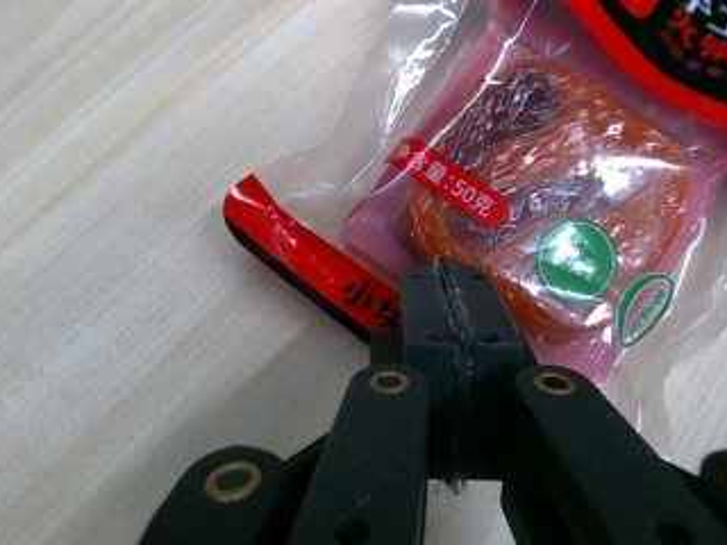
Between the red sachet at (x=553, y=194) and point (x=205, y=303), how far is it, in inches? Roughly 3.2 inches.
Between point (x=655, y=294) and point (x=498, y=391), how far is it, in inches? Roughly 2.2 inches.
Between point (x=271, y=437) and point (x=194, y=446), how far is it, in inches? Roughly 0.7 inches.
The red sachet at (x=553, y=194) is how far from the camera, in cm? About 9.3 centimeters.
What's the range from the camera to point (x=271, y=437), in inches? Looks like 4.5 inches.
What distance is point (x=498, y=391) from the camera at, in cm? Depth: 7.4 centimeters.
